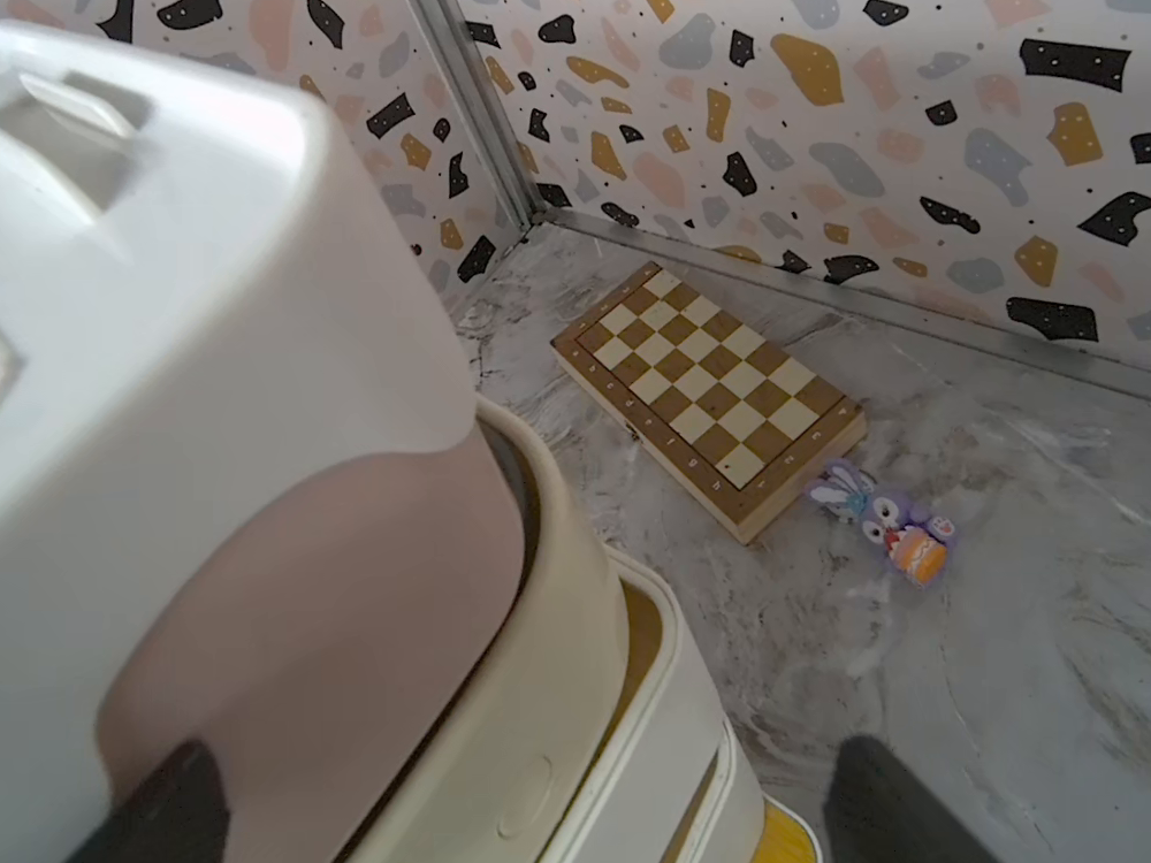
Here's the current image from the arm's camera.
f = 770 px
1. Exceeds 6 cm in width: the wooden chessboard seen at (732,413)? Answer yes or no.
yes
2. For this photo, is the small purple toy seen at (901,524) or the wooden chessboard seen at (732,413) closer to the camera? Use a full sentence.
Out of the small purple toy seen at (901,524) and the wooden chessboard seen at (732,413), closest to the camera is the small purple toy.
